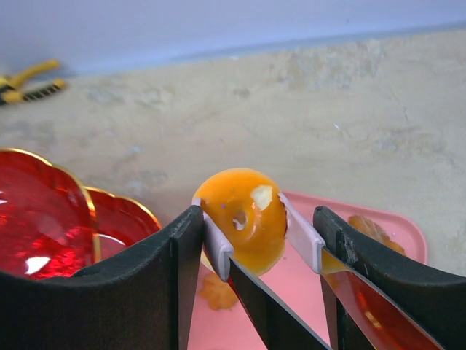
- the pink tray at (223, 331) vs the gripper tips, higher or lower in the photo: lower
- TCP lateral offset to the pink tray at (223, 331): left by 0.036 m
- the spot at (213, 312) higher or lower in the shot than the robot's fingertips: lower
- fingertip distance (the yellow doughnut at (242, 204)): 0.009 m
